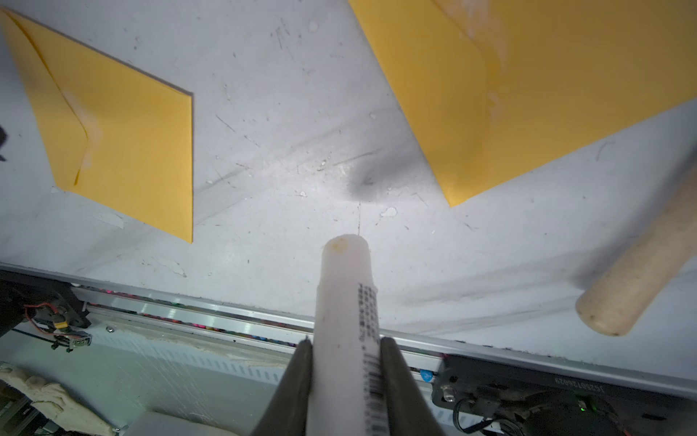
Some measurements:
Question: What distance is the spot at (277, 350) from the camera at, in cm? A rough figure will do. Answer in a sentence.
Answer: The spot at (277, 350) is at a depth of 27 centimetres.

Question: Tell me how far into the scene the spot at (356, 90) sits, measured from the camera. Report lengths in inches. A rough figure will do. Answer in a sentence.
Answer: In camera coordinates, the spot at (356, 90) has a depth of 5 inches.

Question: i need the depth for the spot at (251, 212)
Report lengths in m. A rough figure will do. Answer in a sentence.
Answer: In this image, the depth of the spot at (251, 212) is roughly 0.17 metres.

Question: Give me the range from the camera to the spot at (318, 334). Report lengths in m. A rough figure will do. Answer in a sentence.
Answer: The camera is separated from the spot at (318, 334) by 0.08 metres.

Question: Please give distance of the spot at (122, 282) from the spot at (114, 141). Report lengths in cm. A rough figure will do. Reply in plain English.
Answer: Straight-line distance, the spot at (122, 282) to the spot at (114, 141): 16 centimetres.

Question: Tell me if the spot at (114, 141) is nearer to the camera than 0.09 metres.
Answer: no

